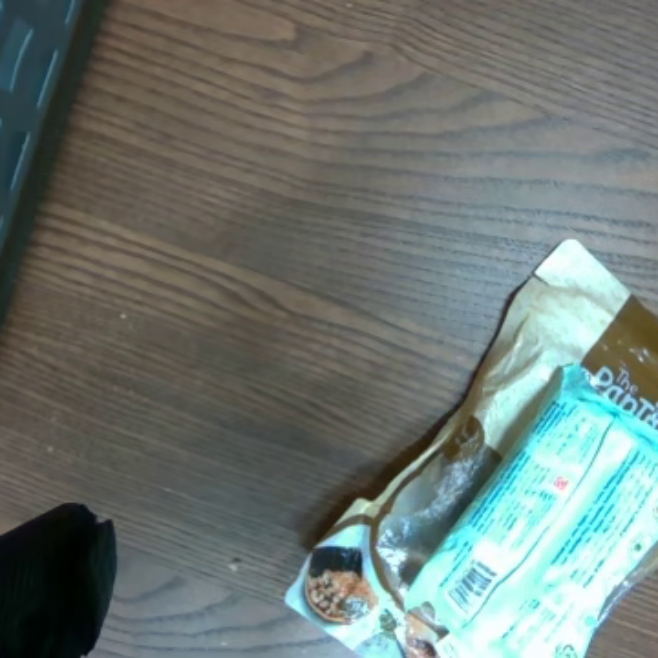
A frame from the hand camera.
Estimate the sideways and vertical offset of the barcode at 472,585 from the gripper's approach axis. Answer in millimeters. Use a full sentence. The sideways and vertical offset from the gripper's axis to the barcode at 472,585 is 37 millimeters right and 139 millimeters down.
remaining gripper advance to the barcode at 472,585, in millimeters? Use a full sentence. Projected onto the approach axis, the distance from the fingertips to the barcode at 472,585 comes to 110 millimeters.
